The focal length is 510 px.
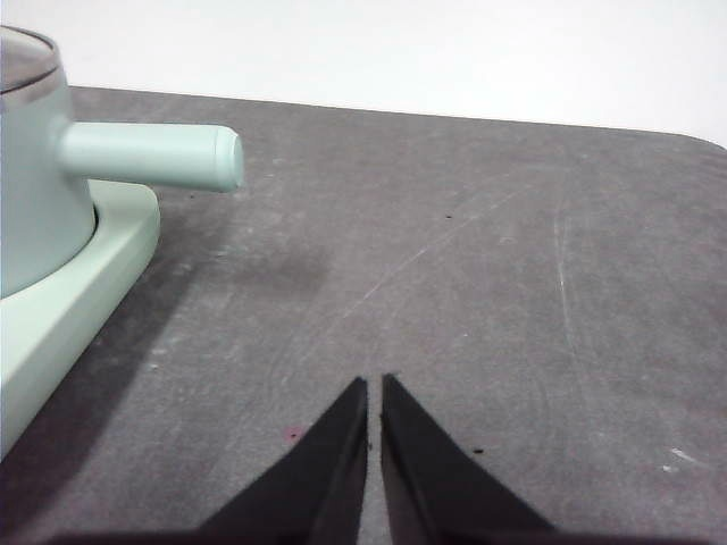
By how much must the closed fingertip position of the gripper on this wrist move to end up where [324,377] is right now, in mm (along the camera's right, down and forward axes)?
(-28, 30, 161)

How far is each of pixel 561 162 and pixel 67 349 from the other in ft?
1.684

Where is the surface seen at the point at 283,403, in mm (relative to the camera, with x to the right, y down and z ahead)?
(-46, 69, 266)

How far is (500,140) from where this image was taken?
2.043 feet

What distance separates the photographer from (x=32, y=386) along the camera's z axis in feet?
0.697

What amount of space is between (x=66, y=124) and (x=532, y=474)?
0.273 m

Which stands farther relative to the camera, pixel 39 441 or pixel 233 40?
pixel 233 40

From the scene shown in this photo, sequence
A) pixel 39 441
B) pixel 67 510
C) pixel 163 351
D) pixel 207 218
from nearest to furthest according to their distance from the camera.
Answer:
1. pixel 67 510
2. pixel 39 441
3. pixel 163 351
4. pixel 207 218

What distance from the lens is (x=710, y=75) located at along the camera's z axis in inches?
25.41

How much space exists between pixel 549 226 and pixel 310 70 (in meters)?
0.383

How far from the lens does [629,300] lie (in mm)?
365

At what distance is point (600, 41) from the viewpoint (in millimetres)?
629

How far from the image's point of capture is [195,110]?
62.7 centimetres

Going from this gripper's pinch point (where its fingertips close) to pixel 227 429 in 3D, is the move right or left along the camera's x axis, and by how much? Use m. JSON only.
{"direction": "left", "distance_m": 0.072}

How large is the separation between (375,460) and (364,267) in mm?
161

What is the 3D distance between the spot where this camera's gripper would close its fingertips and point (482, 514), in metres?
0.056

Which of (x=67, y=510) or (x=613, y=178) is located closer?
(x=67, y=510)

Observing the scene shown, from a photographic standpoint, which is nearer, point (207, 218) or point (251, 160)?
point (207, 218)

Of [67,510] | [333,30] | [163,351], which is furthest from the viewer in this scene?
[333,30]

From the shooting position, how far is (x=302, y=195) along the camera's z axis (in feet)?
1.517

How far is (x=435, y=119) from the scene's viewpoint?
0.672 m

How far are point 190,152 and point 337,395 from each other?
14.3 centimetres

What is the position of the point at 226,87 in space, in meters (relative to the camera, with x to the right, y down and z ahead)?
(-0.191, -0.240, 0.674)

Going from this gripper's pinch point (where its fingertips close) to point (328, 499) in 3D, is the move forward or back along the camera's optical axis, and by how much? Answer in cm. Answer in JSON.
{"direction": "back", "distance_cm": 5.0}

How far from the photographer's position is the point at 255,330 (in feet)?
1.018

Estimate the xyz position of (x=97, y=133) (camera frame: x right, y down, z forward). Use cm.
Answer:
(-12.8, -6.4, 23.9)

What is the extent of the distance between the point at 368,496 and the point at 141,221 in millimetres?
197
